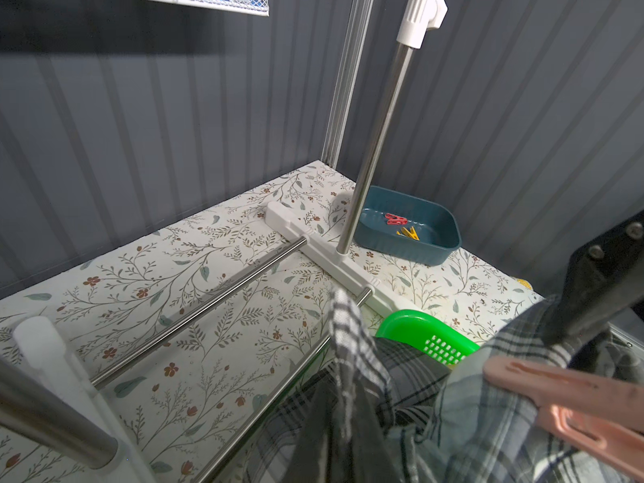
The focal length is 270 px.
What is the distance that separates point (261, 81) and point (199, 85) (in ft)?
0.426

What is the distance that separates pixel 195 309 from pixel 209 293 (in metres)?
0.039

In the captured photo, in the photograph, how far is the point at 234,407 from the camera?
13.57 inches

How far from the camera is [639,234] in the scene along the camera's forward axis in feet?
0.327

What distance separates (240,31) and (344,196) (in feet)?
1.281

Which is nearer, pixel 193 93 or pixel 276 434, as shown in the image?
pixel 276 434

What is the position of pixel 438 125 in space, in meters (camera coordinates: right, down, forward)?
(0.276, -0.256, 0.623)

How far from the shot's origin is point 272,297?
0.466m

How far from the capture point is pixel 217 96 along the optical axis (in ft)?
1.600

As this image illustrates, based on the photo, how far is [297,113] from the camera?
2.170 ft

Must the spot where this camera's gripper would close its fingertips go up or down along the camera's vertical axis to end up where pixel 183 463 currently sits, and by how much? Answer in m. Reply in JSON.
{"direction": "down", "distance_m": 0.174}

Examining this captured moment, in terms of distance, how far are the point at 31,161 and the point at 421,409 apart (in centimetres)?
50.4

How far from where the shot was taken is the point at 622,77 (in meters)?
0.416

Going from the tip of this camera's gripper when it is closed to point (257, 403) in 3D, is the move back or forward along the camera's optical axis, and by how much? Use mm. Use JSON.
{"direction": "forward", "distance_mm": 258}

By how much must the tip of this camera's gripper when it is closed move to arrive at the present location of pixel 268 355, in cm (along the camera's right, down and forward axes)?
(-8.2, 10.4, 30.2)

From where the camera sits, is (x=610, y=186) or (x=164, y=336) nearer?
(x=164, y=336)

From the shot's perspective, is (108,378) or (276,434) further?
(108,378)

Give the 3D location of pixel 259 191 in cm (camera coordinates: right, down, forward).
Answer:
(-14.8, -11.3, 66.4)

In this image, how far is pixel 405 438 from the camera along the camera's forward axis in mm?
67

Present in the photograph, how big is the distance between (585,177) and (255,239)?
0.658 metres

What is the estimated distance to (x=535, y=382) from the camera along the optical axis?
0.304 feet

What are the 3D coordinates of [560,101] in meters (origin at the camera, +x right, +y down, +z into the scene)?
(0.443, -0.243, 0.474)

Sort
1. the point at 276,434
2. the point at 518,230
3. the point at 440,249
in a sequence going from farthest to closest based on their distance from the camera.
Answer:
the point at 518,230 > the point at 440,249 > the point at 276,434

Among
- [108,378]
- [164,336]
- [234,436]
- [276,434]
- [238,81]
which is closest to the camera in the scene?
[276,434]

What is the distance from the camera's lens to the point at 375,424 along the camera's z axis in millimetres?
65

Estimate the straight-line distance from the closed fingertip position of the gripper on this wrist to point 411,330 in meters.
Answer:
0.315

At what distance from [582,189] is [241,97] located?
69.0 cm
